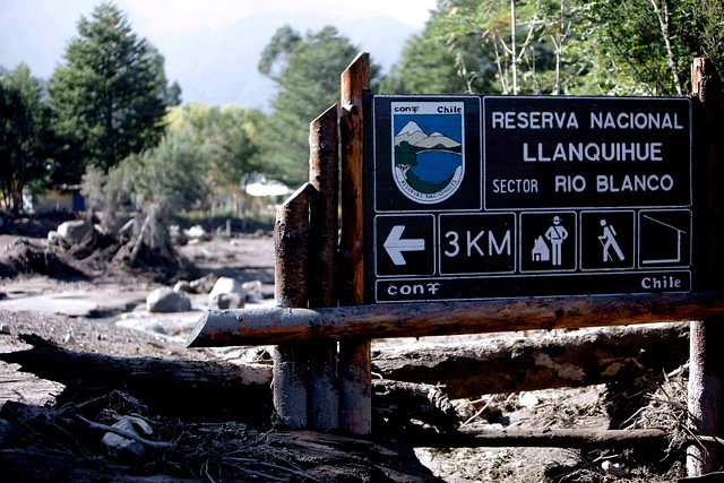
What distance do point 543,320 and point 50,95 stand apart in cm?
5492

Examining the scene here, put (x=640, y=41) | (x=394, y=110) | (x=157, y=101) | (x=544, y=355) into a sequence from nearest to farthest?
(x=394, y=110) < (x=544, y=355) < (x=640, y=41) < (x=157, y=101)

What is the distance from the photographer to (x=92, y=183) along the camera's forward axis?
3797 centimetres

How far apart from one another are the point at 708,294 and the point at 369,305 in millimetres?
2380

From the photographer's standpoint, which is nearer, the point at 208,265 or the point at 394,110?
the point at 394,110

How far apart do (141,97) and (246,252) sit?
1963 cm

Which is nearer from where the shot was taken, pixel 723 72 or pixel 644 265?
pixel 644 265

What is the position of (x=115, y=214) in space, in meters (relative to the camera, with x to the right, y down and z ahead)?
(-8.91, -0.98, 32.44)

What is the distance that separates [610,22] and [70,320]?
889 centimetres

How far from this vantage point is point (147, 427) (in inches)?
199

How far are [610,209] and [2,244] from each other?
2642 cm

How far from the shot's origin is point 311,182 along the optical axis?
5848mm

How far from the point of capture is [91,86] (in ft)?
179

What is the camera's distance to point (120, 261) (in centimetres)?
2934

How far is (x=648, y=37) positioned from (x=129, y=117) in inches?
1956

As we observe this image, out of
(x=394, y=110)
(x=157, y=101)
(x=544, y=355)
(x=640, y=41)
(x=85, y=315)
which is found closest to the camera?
(x=394, y=110)

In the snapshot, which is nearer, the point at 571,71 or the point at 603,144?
the point at 603,144

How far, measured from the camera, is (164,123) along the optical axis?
58.4 metres

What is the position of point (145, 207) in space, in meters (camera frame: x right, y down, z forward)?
(-7.42, -1.16, 30.69)

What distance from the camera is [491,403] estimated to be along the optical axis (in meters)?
8.33

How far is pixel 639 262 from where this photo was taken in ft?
20.2

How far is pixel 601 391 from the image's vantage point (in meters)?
7.93

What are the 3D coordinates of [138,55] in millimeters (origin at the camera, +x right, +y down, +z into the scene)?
(-14292, -11868, 57281)
